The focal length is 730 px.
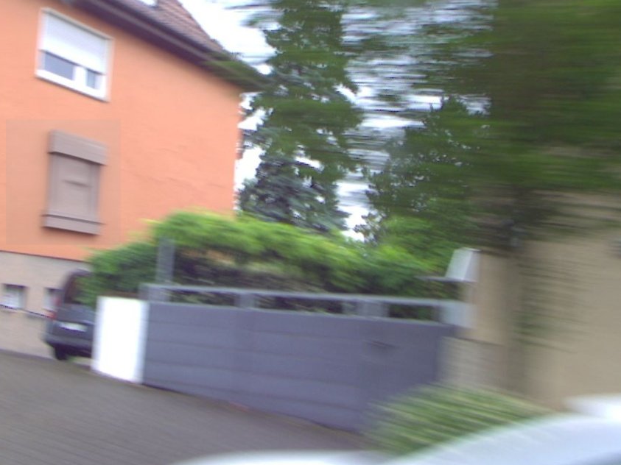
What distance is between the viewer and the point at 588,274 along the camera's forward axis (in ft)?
26.7

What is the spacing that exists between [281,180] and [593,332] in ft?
55.2

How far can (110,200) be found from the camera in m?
17.3

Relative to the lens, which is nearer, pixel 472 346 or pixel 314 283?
pixel 472 346

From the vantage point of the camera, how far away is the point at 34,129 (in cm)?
1538

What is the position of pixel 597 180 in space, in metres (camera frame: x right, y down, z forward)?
(1.67, -0.28, 4.64)

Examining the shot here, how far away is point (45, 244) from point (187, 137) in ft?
18.4

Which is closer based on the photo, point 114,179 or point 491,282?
point 491,282

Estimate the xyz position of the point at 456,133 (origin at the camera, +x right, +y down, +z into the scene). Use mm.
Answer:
(829, -548, 4489)

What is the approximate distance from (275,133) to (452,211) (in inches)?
68.0

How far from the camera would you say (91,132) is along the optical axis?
1679cm

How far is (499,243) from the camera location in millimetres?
5089

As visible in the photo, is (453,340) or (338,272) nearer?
(453,340)

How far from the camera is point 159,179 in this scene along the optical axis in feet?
61.5

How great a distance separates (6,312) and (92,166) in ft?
13.1

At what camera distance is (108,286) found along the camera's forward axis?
11.1 meters

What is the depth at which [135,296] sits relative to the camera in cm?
1064

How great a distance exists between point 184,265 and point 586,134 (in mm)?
8095

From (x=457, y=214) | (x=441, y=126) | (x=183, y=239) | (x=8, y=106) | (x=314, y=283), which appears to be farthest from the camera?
(x=314, y=283)

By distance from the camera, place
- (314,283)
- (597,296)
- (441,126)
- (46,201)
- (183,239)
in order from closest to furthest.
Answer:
(441,126)
(597,296)
(183,239)
(314,283)
(46,201)

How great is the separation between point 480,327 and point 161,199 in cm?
1203

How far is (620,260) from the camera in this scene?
26.4ft

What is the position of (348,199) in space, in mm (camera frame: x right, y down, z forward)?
(285, -247, 6017)
